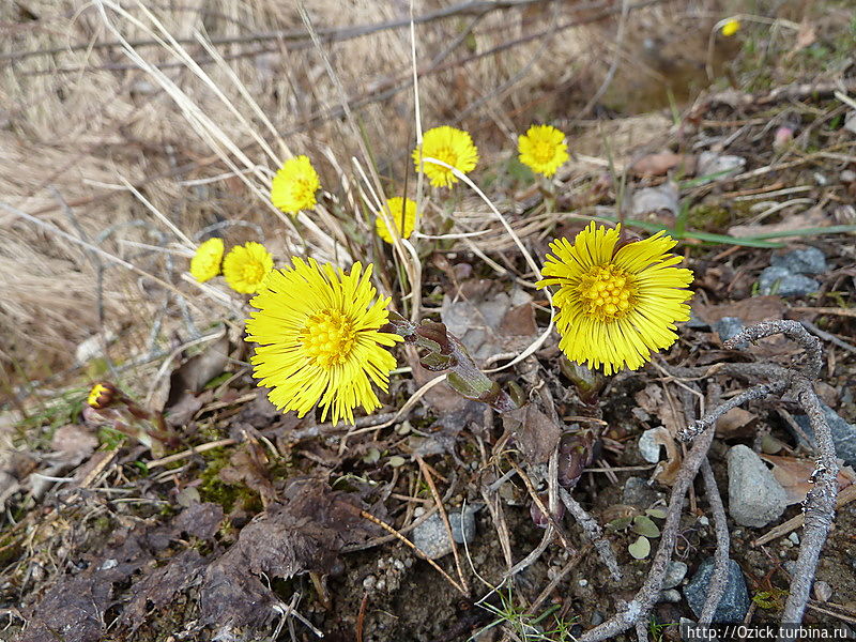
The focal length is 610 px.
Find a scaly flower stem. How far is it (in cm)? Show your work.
Pixel: (451, 361)
Edges: (390, 312), (515, 409)
Apparent size = sqrt((515 - 390)^2 + (409 - 312)^2) = 158 px
Real size ≈ 3.2 cm
Depth = focal length * real size / apparent size = 610 * 3.2 / 158 = 12.4 cm
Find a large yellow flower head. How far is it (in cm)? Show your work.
Pixel: (321, 339)
Edges: (293, 258), (351, 423)
Apparent size = sqrt((351 - 293)^2 + (423 - 258)^2) = 175 px
Real size ≈ 3.5 cm
Depth = focal length * real size / apparent size = 610 * 3.5 / 175 = 12.2 cm
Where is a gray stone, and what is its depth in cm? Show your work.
Pixel: (752, 489)
Edges: (737, 445), (765, 525)
Apparent size = sqrt((765 - 737)^2 + (525 - 445)^2) = 85 px
Real size ≈ 1.7 cm
Depth = focal length * real size / apparent size = 610 * 1.7 / 85 = 12.2 cm
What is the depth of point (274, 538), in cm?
13.1
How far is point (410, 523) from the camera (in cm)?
14.0
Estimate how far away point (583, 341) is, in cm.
12.0
